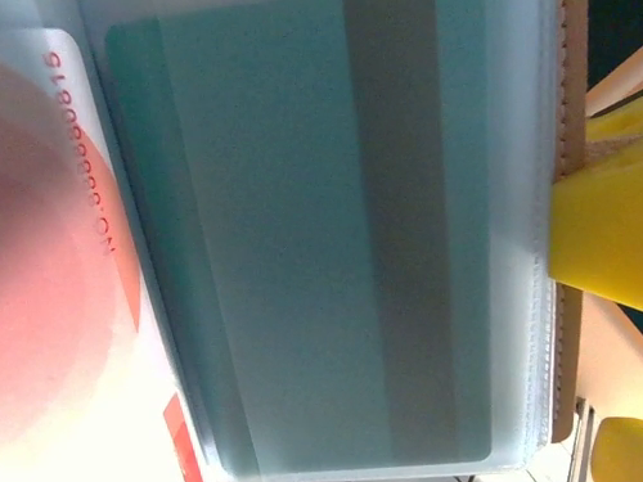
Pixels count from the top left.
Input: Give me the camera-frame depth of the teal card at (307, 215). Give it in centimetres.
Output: 8.1
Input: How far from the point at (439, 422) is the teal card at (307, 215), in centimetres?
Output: 4.8
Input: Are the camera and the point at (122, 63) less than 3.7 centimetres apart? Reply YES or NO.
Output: NO
